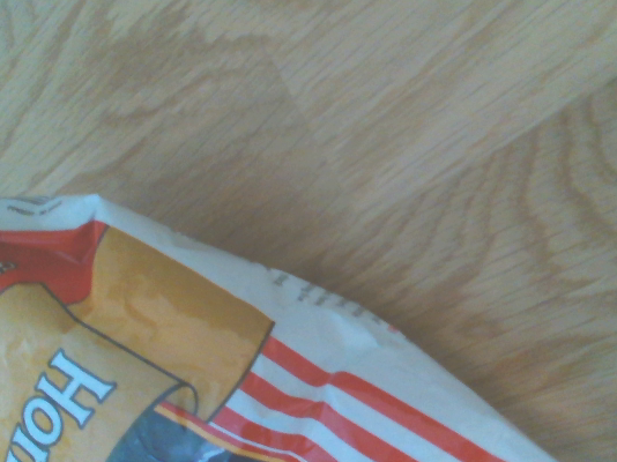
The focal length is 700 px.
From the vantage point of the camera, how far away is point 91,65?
0.640ft

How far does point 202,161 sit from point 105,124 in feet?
0.114

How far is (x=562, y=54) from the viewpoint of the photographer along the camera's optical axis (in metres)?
0.133

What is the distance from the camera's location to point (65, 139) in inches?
8.13

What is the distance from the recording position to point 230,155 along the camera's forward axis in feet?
0.582

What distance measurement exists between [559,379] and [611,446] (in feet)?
0.054

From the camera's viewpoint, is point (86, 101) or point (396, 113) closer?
point (396, 113)

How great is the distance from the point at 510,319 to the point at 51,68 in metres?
0.144

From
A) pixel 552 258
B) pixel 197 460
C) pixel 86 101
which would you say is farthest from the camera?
pixel 86 101

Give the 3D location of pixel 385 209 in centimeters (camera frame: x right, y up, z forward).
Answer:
(1.7, 0.5, 15.9)

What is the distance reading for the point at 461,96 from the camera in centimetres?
14.4

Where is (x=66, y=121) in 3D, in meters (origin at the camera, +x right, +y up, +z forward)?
(-0.070, 0.032, 0.205)

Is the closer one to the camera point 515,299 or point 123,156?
point 515,299

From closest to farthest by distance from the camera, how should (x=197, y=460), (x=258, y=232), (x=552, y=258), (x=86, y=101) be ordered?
1. (x=197, y=460)
2. (x=552, y=258)
3. (x=258, y=232)
4. (x=86, y=101)

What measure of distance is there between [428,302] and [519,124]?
0.146 ft

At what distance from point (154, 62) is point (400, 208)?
77 mm

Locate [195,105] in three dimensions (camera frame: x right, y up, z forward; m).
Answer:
(-0.029, 0.032, 0.179)

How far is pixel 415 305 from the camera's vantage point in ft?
0.526

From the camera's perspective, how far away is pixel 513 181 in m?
0.143

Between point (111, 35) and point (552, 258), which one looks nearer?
point (552, 258)

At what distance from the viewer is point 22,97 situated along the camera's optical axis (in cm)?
21.2

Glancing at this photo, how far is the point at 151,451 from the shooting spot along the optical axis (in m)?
0.119

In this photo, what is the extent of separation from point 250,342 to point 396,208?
0.051 m
